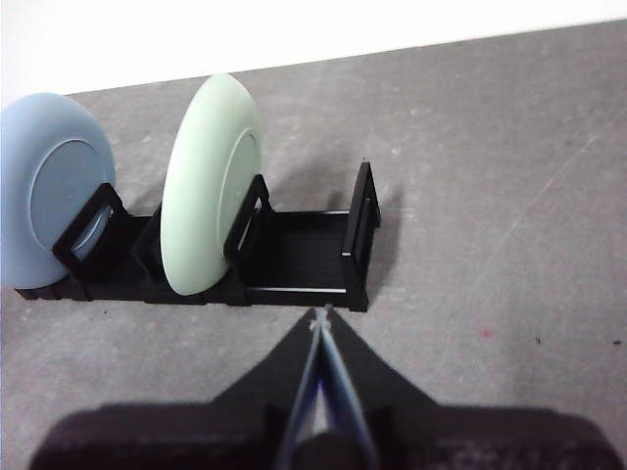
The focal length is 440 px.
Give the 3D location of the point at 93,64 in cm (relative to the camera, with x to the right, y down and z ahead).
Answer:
(-45.4, -33.8, 88.4)

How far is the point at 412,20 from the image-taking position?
70.6 cm

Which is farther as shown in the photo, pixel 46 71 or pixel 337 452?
pixel 46 71

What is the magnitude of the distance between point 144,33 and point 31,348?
60.3 centimetres

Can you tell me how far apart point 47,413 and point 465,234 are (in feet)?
1.379

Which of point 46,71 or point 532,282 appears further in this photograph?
point 46,71

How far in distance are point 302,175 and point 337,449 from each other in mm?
478

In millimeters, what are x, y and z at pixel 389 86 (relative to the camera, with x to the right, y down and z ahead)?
(101, -219, 658)

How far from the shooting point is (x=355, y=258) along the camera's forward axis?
0.353m

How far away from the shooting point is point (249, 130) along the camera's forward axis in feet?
1.256

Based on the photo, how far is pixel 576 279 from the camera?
1.205 feet

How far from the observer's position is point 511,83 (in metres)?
0.585

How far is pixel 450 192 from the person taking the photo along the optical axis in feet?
1.556

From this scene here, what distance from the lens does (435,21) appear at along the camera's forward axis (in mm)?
700

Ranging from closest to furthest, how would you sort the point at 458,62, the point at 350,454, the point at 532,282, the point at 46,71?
the point at 350,454, the point at 532,282, the point at 458,62, the point at 46,71

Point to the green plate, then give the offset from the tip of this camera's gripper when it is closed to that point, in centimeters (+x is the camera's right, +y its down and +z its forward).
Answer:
[208, 187], offset (-8.4, -6.3, 20.1)

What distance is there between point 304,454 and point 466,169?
44.3 cm

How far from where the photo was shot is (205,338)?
0.417 m
